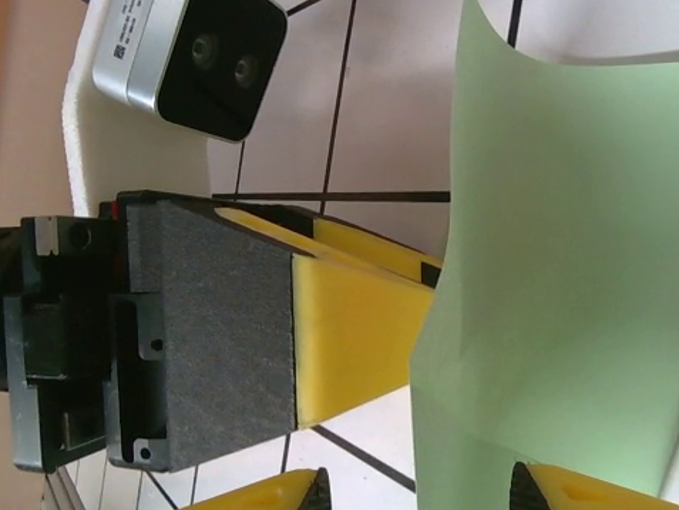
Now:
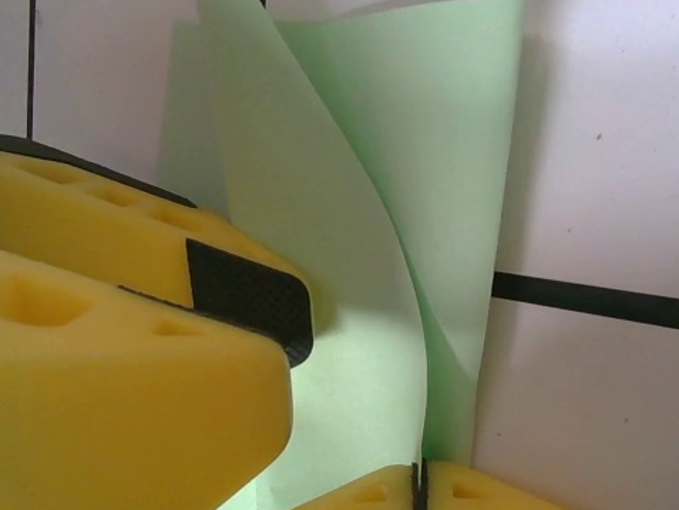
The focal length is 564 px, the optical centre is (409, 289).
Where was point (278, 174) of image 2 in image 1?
[521, 144]
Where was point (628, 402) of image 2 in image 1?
out of view
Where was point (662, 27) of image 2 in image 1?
out of view
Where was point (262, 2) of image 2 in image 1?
[513, 44]
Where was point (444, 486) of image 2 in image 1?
on the gripper
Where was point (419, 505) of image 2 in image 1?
on the gripper
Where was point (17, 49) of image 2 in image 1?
[329, 93]
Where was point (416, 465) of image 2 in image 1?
on the gripper
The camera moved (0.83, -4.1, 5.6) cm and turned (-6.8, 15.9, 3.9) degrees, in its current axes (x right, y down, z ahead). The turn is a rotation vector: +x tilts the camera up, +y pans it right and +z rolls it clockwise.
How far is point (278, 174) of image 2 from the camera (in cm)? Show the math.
Same point in image 1: (521, 144)
Lens distortion: small
Without the rotation = (521, 144) rotated by (6.8, -15.9, -3.9) degrees = (351, 70)
Shift in y = 70 - 174 = -104 px
Pixels from centre = 70 - 289 = -219 px
Depth = (focal length * move down - pixels from centre * move ahead) / shift = (564 * (-4.1) - (-219) * 5.6) / (-104) = (-2312.4 - (-1226.4)) / (-104) = -1086 / (-104) = 10.4 cm
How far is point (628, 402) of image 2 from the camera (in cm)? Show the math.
Same point in image 1: out of view, so can't triangulate
Depth: about 7.7 cm
